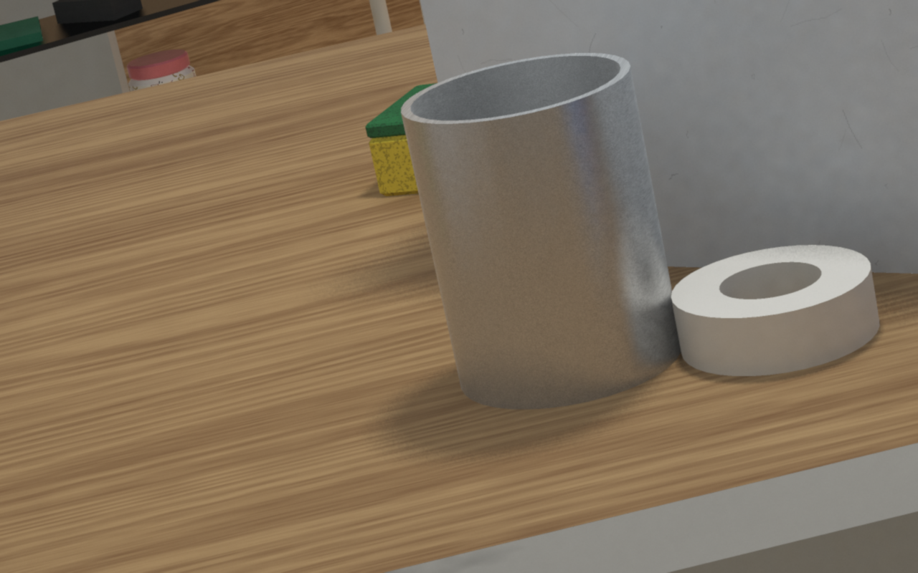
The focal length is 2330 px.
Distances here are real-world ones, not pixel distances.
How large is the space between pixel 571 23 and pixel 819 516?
1.708 ft

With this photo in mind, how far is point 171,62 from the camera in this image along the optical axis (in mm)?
2378

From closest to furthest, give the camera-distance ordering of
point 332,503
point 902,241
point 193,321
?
point 332,503
point 902,241
point 193,321

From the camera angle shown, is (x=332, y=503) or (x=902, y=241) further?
(x=902, y=241)

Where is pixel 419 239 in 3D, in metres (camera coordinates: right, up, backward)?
(-0.015, 0.018, -0.908)

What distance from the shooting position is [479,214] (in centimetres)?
69.6

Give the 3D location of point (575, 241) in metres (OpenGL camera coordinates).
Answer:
(0.035, 0.013, -0.696)

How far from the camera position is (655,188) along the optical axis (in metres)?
0.807

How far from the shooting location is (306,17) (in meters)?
3.293

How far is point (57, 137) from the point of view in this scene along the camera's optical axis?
121.2cm

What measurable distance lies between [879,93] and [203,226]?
1.144ft

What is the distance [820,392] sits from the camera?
68.1 cm

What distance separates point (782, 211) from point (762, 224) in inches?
0.39

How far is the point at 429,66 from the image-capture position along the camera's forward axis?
1.192 metres

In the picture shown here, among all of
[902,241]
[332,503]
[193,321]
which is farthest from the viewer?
[193,321]

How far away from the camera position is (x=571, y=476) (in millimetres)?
659

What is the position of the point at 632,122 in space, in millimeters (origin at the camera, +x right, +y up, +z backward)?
(53, 50, -706)

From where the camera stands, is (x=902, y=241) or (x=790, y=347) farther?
(x=902, y=241)

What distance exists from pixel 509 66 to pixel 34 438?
202mm

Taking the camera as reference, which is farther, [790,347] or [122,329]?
[122,329]

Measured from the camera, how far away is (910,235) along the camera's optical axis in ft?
2.476

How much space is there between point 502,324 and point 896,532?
16.50 inches

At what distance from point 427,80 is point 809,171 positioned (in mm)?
422
